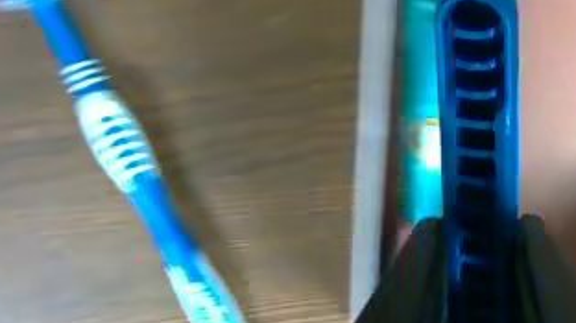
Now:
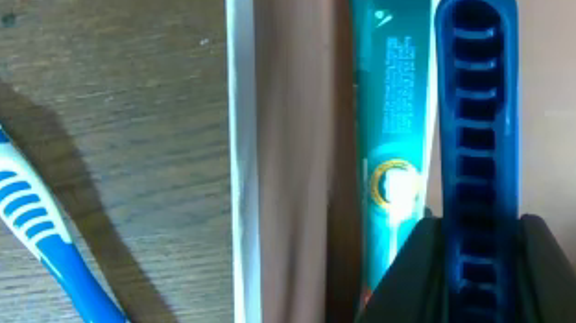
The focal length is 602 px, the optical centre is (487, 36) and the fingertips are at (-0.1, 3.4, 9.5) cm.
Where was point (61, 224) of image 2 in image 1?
[149, 164]
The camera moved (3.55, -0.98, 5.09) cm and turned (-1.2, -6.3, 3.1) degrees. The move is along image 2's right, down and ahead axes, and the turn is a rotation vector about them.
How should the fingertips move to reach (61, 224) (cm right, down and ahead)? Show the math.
In image 1: (149, 164)
Lens distortion: small
Corrected for the turn = (149, 164) rotated by (1.2, 6.3, -3.1) degrees = (239, 160)
Shift in x = 239 − 61 = 178 px
Pixels from centre = 239 − 487 = -248 px
Depth = (focal length × move right − pixels from centre × move ahead) ÷ shift = (602 × 3.55 − (-248) × 5.09) ÷ 178 = (2137.1 − (-1262.32)) ÷ 178 = 3399.42 ÷ 178 = 19.1 cm
Right of the camera ≈ -13.7 cm
Down from the camera ≈ 6.0 cm
Offset = (right, down, depth) − fingertips = (-13.7, 6.0, 19.1) − (-0.1, 3.4, 9.5) = (-13.6, 2.6, 9.6) cm
Between the fingers? no
